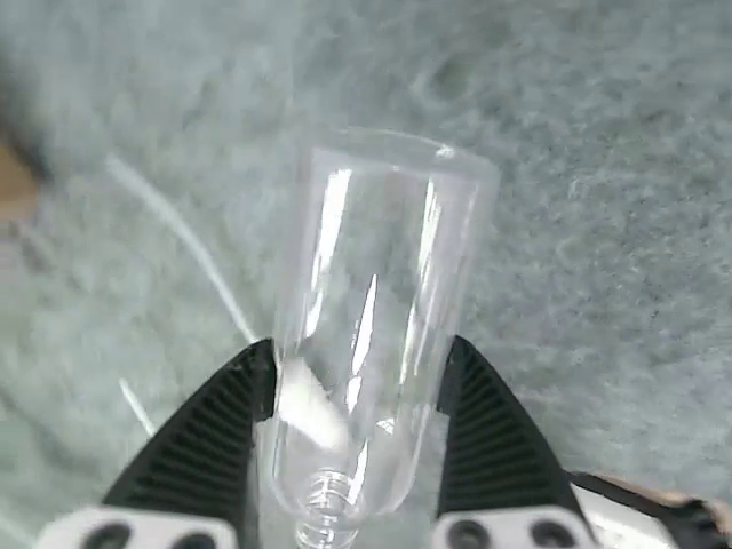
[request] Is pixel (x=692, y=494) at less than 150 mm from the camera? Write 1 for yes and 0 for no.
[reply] 0
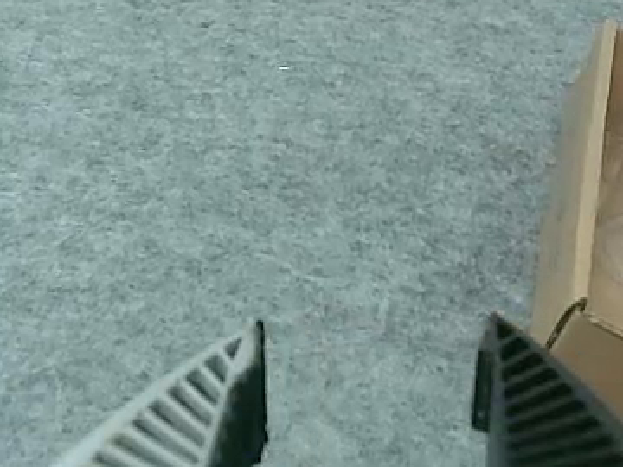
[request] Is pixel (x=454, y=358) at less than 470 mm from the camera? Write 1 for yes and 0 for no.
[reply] 1
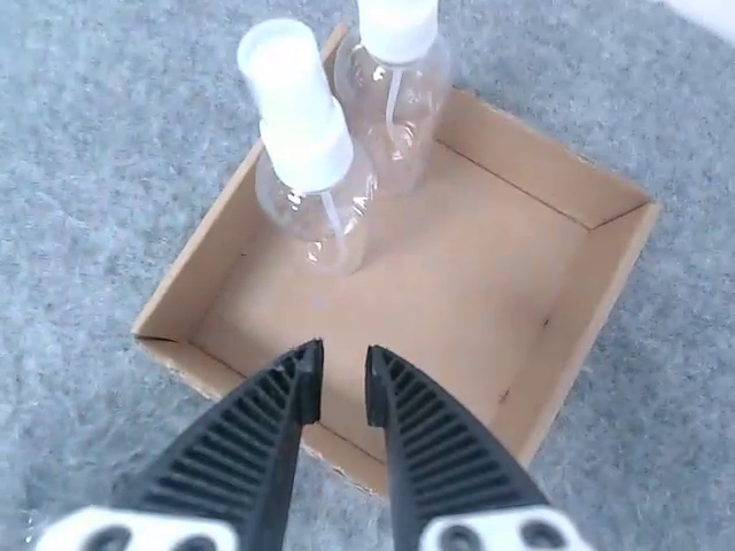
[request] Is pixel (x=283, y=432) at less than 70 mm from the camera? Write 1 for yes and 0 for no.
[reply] 0
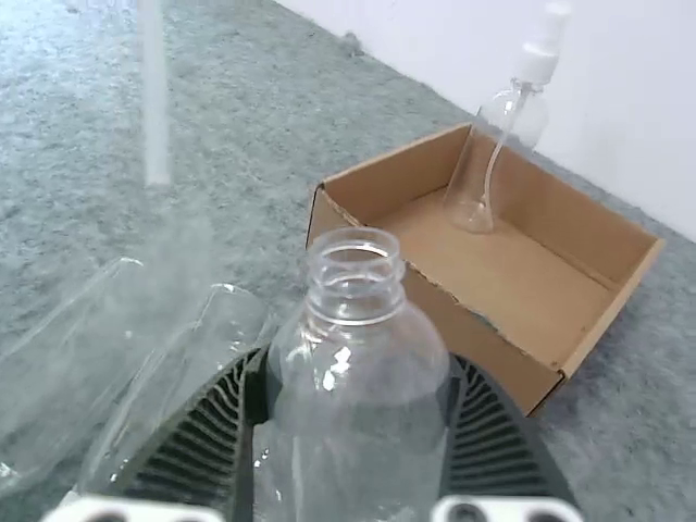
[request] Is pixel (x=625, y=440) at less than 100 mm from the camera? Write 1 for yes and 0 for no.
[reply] 0
